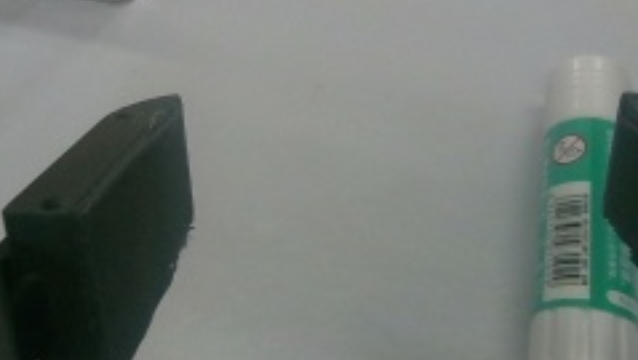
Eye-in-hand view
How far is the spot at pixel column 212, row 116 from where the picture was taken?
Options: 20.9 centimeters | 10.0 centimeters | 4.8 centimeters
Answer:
20.9 centimeters
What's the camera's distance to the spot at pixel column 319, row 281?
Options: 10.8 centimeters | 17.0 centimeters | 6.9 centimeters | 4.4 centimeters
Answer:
17.0 centimeters
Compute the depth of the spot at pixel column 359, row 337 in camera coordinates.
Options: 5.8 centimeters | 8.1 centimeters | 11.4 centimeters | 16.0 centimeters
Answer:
16.0 centimeters
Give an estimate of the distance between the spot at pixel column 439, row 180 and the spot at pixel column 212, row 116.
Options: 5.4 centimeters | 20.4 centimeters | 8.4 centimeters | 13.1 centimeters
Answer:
8.4 centimeters
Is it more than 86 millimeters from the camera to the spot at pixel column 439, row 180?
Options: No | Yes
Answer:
Yes
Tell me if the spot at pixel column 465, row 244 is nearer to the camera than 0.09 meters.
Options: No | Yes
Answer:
No
